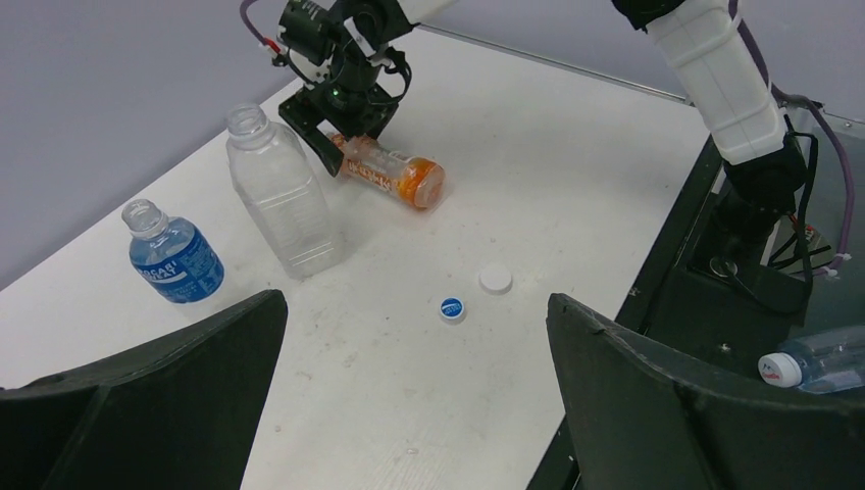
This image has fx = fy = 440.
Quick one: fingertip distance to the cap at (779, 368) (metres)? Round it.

0.44 metres

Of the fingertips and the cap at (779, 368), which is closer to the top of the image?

the fingertips

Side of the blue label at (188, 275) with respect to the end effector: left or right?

left

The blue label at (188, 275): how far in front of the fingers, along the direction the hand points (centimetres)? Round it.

16 centimetres

